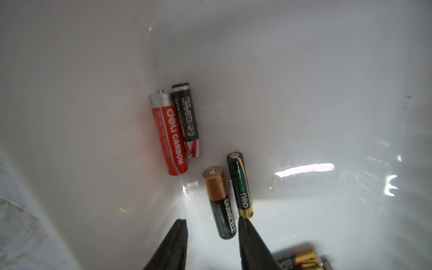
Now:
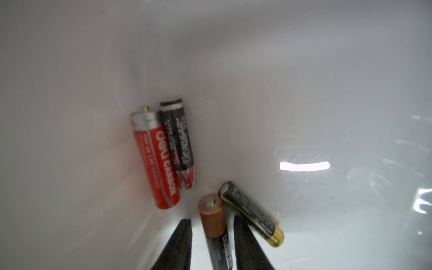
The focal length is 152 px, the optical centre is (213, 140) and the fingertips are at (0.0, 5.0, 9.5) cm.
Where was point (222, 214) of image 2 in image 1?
[222, 181]
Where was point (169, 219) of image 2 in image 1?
[180, 188]
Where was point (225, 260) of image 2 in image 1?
[228, 223]
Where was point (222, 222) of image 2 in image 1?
[223, 187]
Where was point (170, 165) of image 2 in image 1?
[178, 138]
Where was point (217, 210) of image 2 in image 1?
[217, 175]
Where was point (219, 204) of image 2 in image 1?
[219, 172]
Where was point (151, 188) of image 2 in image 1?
[164, 156]
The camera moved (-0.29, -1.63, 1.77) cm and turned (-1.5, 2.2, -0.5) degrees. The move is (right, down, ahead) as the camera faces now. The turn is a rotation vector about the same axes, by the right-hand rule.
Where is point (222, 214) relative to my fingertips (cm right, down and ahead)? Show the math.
In image 1: (222, 181)
Lens distortion: small
Without the rotation = (222, 181) rotated by (1.5, -2.2, 0.5) degrees = (216, 177)
Parallax in y = 177 - 214 = -37 px
Pixels from centre = 177 - 140 = 37 px
Depth = (focal length × move down - pixels from centre × move ahead) / parallax = (152 × (-1.63) - 37 × 1.77) / (-37) = (-247.76 - 65.49) / (-37) = -313.25 / (-37) = 8.5 cm
Right of the camera ≈ 0.5 cm
Down from the camera ≈ 3.9 cm
Offset = (right, down, depth) - fingertips = (0.5, 3.9, 8.5) - (0.0, 5.0, 9.5) = (0.5, -1.1, -1.0) cm
Would the fingertips close on that exact spot? maybe
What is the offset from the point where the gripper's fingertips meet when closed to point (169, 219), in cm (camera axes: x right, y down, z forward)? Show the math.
In image 1: (180, 188)
Lens distortion: small
Without the rotation = (180, 188) rotated by (1.5, -2.2, 0.5) degrees = (174, 184)
Parallax in y = 184 - 219 = -35 px
Pixels from centre = 184 - 140 = 44 px
Depth = (focal length × move down - pixels from centre × move ahead) / parallax = (152 × (-1.63) - 44 × 1.77) / (-35) = (-247.76 - 77.88) / (-35) = -325.64 / (-35) = 9.3 cm
Right of the camera ≈ -2.7 cm
Down from the camera ≈ 4.5 cm
Offset = (right, down, depth) - fingertips = (-2.7, 4.5, 9.3) - (0.0, 5.0, 9.5) = (-2.7, -0.5, -0.2) cm
Would the fingertips close on that exact spot? maybe
